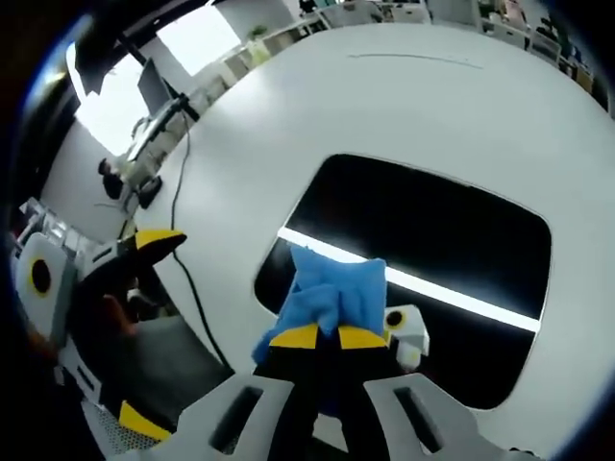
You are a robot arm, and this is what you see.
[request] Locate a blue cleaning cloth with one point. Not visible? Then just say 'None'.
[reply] (332, 288)
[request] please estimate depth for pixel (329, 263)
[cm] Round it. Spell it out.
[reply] thirteen centimetres
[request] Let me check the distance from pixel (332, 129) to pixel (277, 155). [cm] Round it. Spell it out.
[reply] seven centimetres
